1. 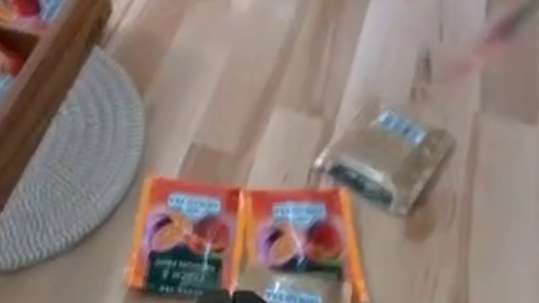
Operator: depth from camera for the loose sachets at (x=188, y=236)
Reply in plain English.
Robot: The loose sachets at (x=188, y=236) sits about 33.4 cm away.
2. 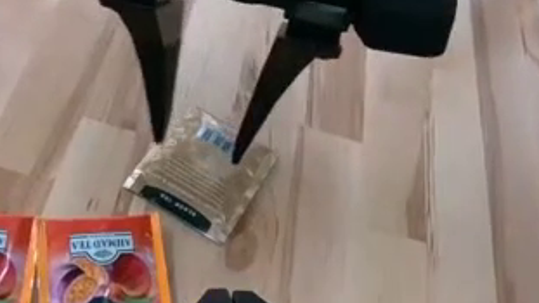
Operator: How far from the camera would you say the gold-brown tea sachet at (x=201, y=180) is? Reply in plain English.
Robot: I'd estimate 32.9 cm.
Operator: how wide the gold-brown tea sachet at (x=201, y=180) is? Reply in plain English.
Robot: I'd put it at 6.6 cm.
